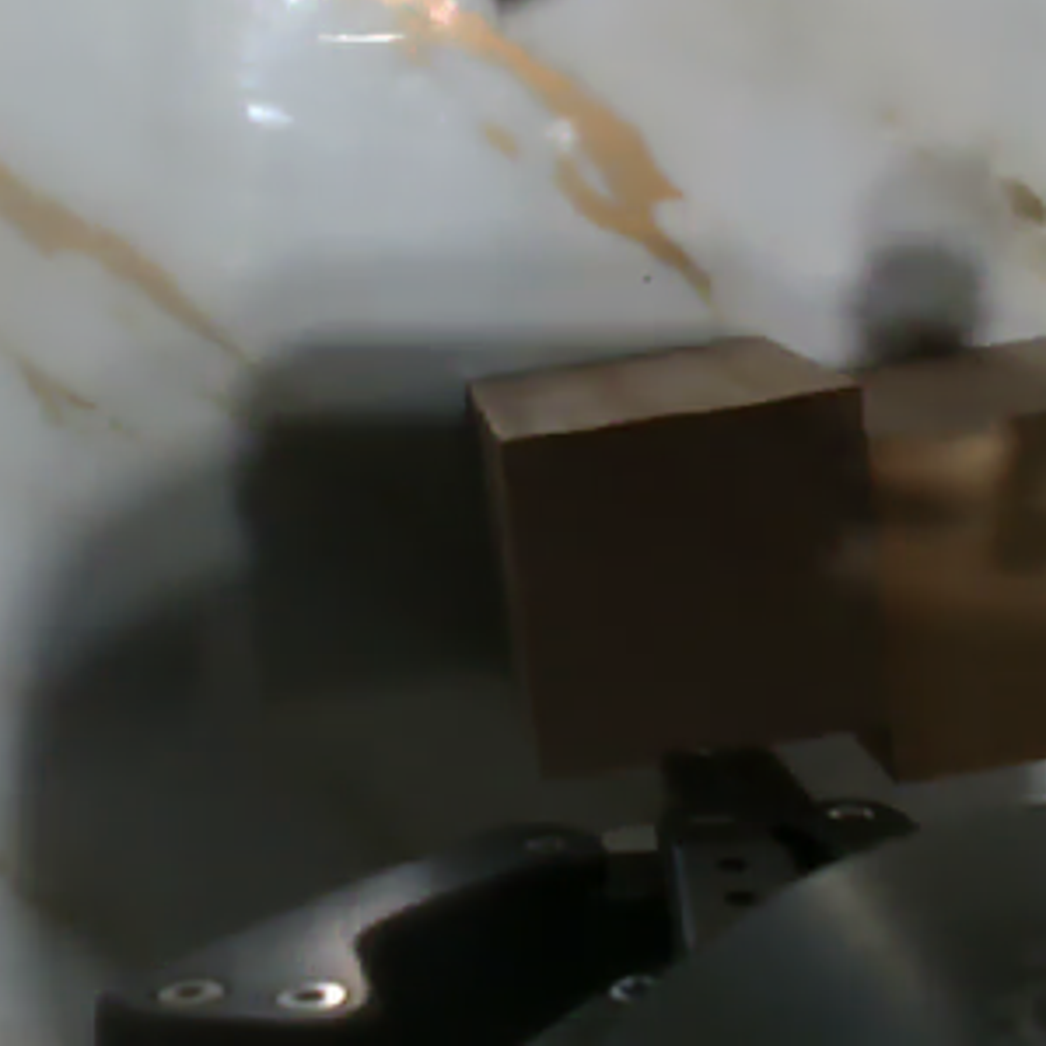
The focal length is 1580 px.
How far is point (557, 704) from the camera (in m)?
0.255
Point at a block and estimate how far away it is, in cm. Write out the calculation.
Position in the image: (676, 463)
Endpoints: (505, 582), (861, 524)
Apparent span = sqrt((861 - 505)**2 + (582 - 524)**2) = 361 px
Physical span ~ 5.8 cm
Depth = focal length * physical span / apparent span = 1580 * 5.8 / 361 = 25.4 cm
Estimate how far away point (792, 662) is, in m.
0.258
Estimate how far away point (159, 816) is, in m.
0.316
